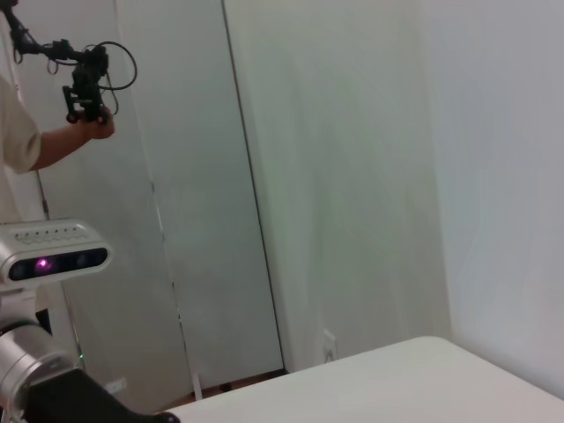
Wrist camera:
What's the z-distance of the point at 209,139 from the camera? Measure in centimetres. Leave out the unit.

201

Can you tell how far the point at 135,373 is from the camera? Measure in centimetres. Leave out the unit.

209

Given 100cm, is the point at 341,273 nearer the camera than that? Yes or no?

no

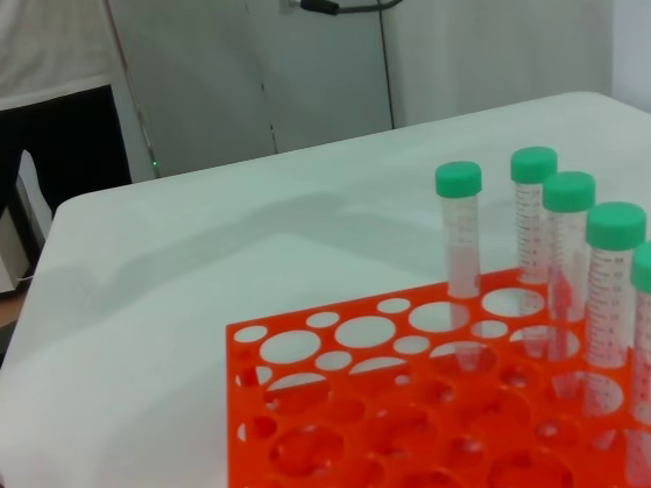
What's the z-distance of the point at 160,446 from the camera? Measure in centimetres. Leave out the unit.

39

Can you tell how far the point at 567,36 is from the camera? Measure in centimetres. Leave out the unit.

114

Given 30cm, is the point at 193,254 nearer the camera than that? Yes or no?

no

